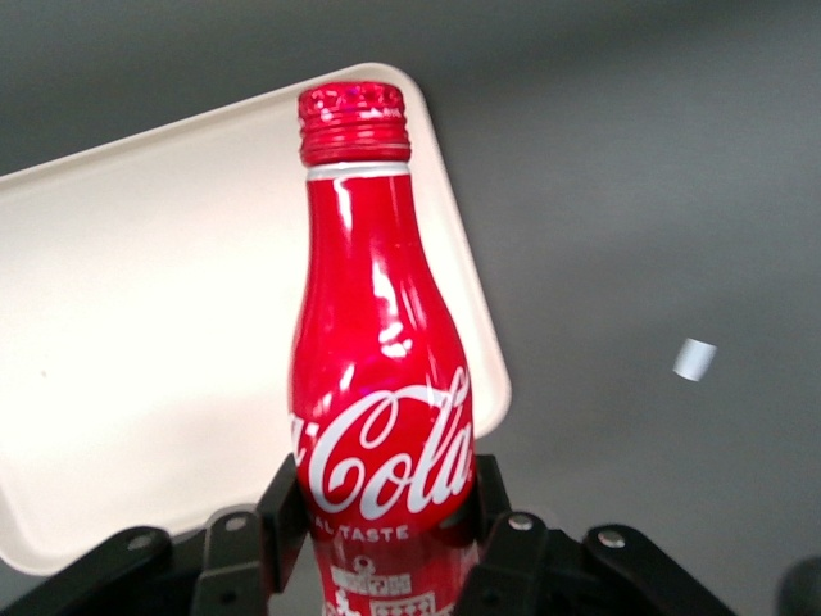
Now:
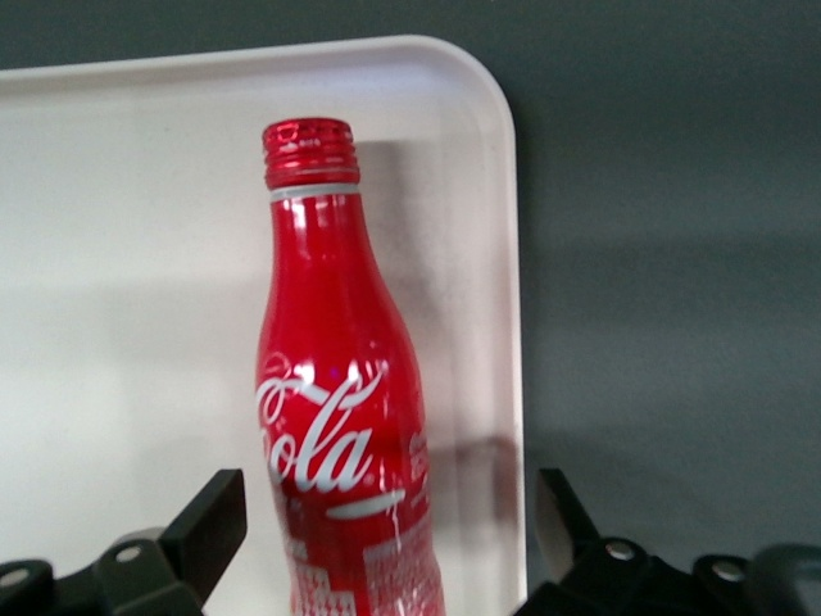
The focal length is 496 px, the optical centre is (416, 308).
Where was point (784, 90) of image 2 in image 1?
[545, 53]
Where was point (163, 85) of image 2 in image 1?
[229, 119]
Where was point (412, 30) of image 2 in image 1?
[354, 63]
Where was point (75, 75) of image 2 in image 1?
[183, 124]
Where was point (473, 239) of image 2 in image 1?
[413, 162]
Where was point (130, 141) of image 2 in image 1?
[216, 154]
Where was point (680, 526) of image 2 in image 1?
[564, 290]
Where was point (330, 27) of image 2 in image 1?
[312, 71]
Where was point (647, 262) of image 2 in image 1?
[504, 153]
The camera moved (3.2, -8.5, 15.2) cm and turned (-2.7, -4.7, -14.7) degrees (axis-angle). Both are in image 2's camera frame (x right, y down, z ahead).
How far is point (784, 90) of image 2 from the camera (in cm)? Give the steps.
In image 1: (545, 53)
Lens distortion: small
With the camera's turn undone = (545, 53) rotated by (2.7, 4.7, 14.7) degrees = (661, 64)
Disparity in x = 661 - 784 = -123 px
Pixels from centre = 661 - 416 = 245 px
Depth = (focal length * move right - pixels from centre * move ahead) / disparity = (496 * 3.2 - 245 * 15.2) / (-123) = (1587.2 - 3724) / (-123) = -2136.8 / (-123) = 17.4 cm
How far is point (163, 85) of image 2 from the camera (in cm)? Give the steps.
In image 1: (229, 119)
Lens distortion: small
With the camera's turn undone = (229, 119) rotated by (2.7, 4.7, 14.7) degrees = (327, 60)
Disparity in x = 327 - 163 = 164 px
Pixels from centre = 327 - 416 = -89 px
Depth = (focal length * move right - pixels from centre * move ahead) / disparity = (496 * 3.2 - (-89) * 15.2) / 164 = (1587.2 - (-1352.8)) / 164 = 2940 / 164 = 17.9 cm
